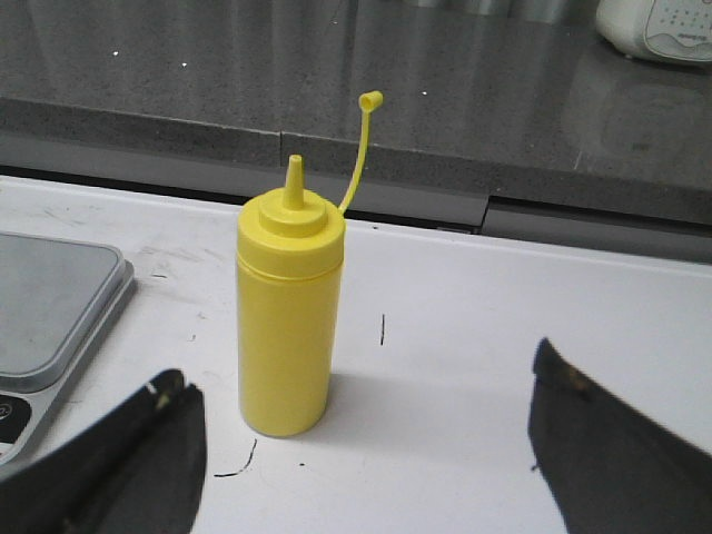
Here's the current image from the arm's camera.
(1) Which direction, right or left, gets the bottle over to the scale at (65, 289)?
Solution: left
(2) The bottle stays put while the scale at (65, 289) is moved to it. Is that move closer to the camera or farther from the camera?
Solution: closer
